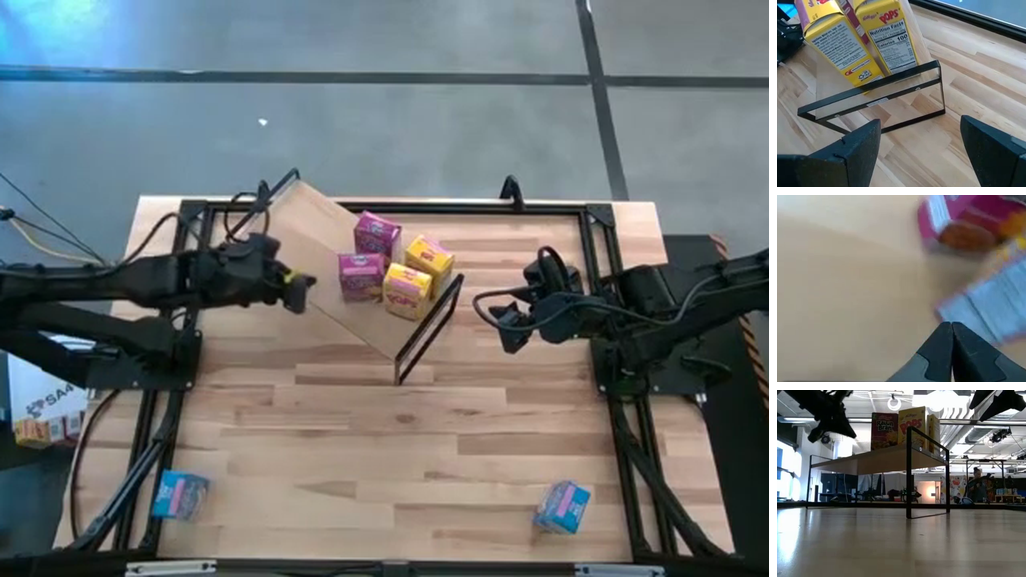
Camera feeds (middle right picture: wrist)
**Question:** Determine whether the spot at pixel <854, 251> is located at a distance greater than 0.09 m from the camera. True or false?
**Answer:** True.

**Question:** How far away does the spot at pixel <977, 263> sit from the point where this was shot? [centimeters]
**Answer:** 23

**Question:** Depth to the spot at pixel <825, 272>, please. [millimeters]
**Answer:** 163

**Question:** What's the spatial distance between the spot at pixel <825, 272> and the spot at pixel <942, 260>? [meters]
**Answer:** 0.10

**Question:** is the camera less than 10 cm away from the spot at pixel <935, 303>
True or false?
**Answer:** False.

